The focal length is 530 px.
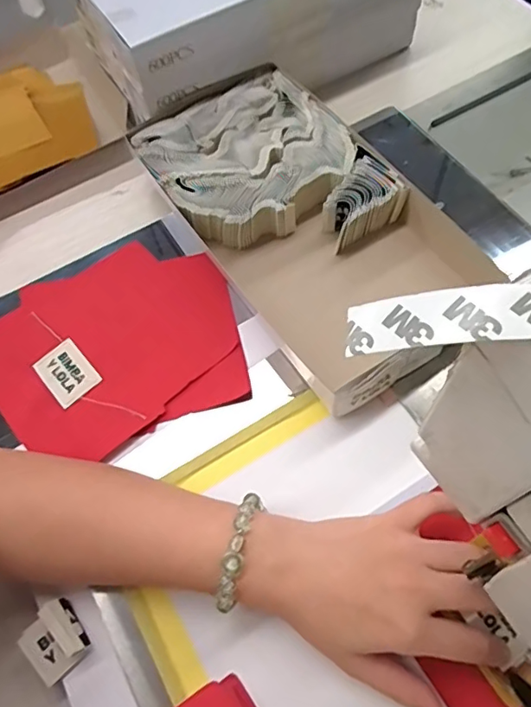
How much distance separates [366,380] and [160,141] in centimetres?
29.0

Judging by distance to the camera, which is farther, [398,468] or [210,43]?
[210,43]

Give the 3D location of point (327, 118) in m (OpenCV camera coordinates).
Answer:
(0.055, -0.207, 0.471)

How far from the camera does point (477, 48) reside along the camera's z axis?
59.9 centimetres

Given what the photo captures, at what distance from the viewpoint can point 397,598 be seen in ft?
0.908

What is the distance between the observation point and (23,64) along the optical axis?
0.596 meters

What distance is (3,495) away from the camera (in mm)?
301

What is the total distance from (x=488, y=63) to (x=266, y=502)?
1.764 ft

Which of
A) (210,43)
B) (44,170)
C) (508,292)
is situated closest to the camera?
(508,292)

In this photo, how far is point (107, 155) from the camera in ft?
1.747

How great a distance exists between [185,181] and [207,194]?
0.025m

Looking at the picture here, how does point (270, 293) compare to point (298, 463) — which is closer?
point (298, 463)

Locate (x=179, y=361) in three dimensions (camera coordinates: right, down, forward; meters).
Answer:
(-0.065, 0.006, 0.405)

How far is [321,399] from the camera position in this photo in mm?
384

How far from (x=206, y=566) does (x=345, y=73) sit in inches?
19.88

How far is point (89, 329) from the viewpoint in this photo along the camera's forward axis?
16.70 inches

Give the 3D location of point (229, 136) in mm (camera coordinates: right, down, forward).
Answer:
(-32, -191, 471)

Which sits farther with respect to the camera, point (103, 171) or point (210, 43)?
point (103, 171)

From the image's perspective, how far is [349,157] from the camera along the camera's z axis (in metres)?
0.445

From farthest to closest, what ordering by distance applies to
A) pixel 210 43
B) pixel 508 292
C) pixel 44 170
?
pixel 44 170 > pixel 210 43 > pixel 508 292

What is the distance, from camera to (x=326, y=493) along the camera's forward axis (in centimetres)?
35.9

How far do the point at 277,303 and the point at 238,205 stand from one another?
86 mm

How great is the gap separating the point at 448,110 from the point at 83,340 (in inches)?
16.35
